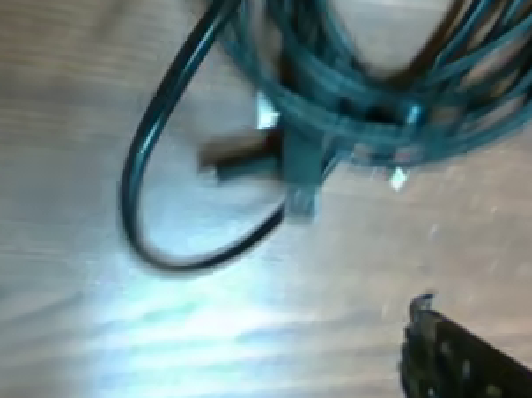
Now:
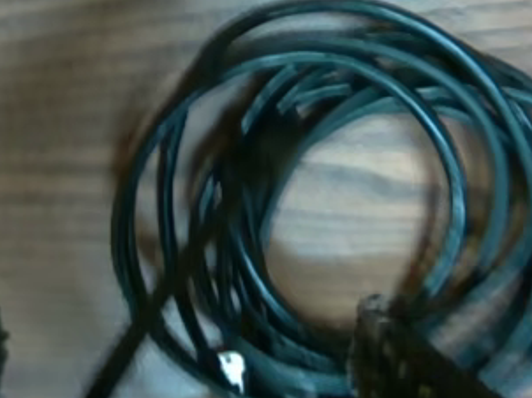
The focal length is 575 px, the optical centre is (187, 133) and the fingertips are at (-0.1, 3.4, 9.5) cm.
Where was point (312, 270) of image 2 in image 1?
[359, 16]
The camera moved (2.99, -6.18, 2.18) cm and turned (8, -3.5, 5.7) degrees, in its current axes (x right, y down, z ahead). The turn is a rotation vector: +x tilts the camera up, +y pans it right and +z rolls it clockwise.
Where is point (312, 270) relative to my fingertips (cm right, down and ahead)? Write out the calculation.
In image 1: (359, 16)
Lens distortion: small
With the camera's turn undone = (359, 16) rotated by (-8, 3.5, -5.7) degrees = (385, 78)
Disparity in y = 78 - 270 = -192 px
Pixels from centre = 78 - 133 = -55 px
Depth = (focal length * move down - pixels from centre * move ahead) / disparity = (575 * (-6.18) - (-55) * 2.18) / (-192) = (-3553.5 - (-119.9)) / (-192) = -3433.6 / (-192) = 17.9 cm
Right of the camera = (x - centre x) * depth / focal length = (312 - 187) * 17.9 / 575 = 3.9 cm
Down from the camera = (y - centre y) * depth / focal length = (270 - 133) * 17.9 / 575 = 4.3 cm
Offset = (right, down, depth) - fingertips = (3.9, 4.3, 17.9) - (-0.1, 3.4, 9.5) = (4.0, 0.9, 8.4) cm
Would the fingertips close on that exact spot? no
